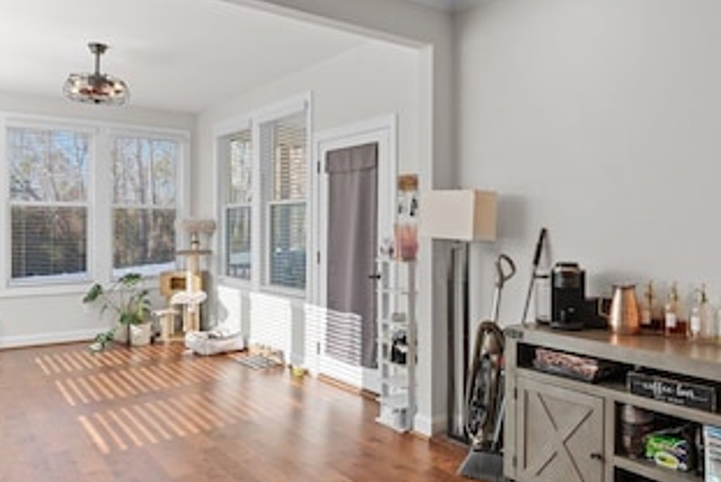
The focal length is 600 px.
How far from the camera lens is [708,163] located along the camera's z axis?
285 centimetres

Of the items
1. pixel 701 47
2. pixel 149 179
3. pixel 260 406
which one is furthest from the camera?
pixel 149 179

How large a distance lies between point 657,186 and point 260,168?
4.11m

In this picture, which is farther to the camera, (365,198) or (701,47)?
(365,198)

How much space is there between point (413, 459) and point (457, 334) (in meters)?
0.88

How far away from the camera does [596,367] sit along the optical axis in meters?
2.76

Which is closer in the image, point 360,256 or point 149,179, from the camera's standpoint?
point 360,256

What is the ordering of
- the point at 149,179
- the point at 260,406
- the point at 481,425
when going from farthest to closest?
the point at 149,179
the point at 260,406
the point at 481,425

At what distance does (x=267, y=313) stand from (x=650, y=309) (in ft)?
12.9

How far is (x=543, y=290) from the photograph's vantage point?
3.53 meters

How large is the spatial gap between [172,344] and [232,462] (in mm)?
3573

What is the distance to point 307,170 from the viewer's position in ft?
18.4

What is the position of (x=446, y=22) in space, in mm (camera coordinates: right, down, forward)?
(544, -1442, 3975)

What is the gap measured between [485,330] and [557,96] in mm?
1402

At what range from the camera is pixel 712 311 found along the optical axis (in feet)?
9.21

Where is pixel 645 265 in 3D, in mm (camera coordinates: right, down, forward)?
(1396, 118, 3090)

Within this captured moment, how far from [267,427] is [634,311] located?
7.73 feet

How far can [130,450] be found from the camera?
3.53m

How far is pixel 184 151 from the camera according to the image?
7.43 meters

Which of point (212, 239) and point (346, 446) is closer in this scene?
point (346, 446)

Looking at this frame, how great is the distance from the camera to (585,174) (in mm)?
3325

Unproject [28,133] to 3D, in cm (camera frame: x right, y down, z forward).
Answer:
(-370, -120, 639)

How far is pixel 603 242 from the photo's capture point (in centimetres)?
325
